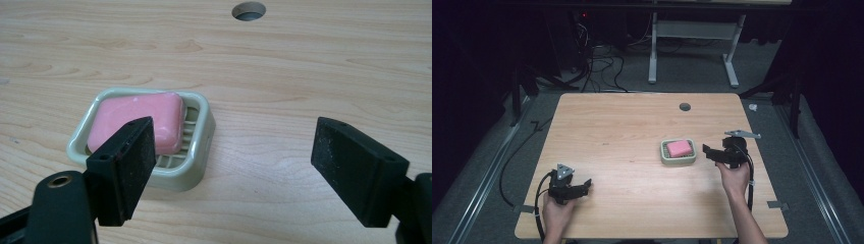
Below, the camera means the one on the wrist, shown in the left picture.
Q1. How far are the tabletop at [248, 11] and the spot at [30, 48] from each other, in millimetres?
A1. 352 millimetres

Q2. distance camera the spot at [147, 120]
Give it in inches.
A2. 3.6 inches

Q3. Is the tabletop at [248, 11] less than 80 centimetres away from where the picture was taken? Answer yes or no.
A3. yes

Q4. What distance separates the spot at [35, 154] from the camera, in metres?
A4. 0.237 metres

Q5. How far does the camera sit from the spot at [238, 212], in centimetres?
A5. 17.7 centimetres

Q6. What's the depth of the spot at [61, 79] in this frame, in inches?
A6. 11.8 inches

